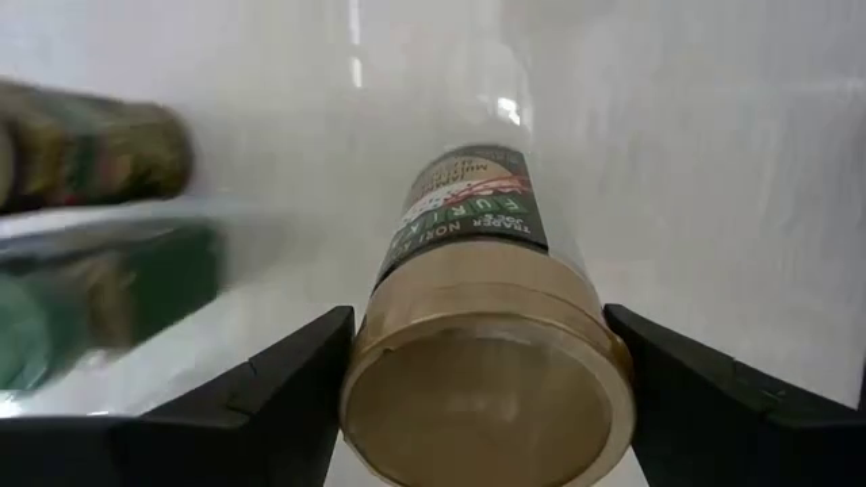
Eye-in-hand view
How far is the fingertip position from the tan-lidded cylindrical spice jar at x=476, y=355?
Approximately 1.2 inches.
